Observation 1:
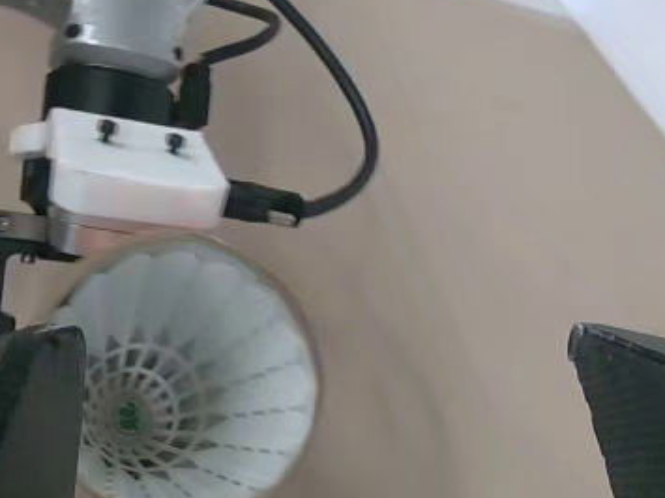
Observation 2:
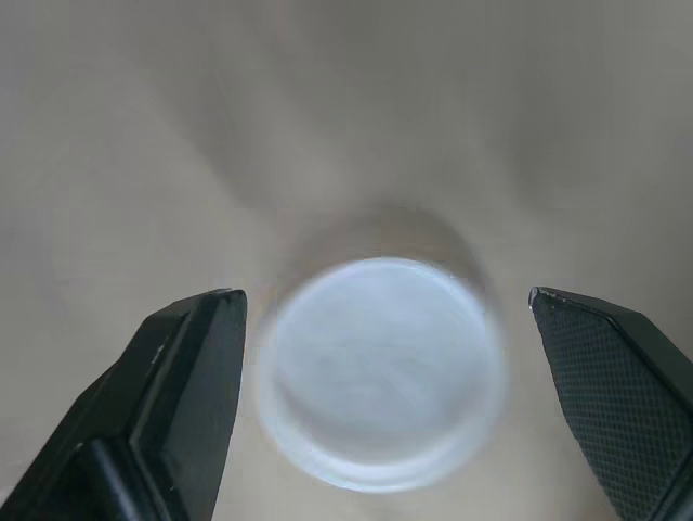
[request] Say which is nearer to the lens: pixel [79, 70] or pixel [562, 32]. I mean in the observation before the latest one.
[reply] pixel [79, 70]
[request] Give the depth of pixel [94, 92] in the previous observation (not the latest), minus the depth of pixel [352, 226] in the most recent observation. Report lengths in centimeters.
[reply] 9.5 cm
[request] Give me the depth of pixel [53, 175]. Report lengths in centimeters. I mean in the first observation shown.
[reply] approx. 19.3 cm
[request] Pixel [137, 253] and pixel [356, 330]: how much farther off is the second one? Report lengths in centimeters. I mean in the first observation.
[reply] approx. 18.0 cm
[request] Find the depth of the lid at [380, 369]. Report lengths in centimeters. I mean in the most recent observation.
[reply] approx. 13.9 cm
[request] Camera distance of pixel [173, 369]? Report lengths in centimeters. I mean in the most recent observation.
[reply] approx. 6.2 cm
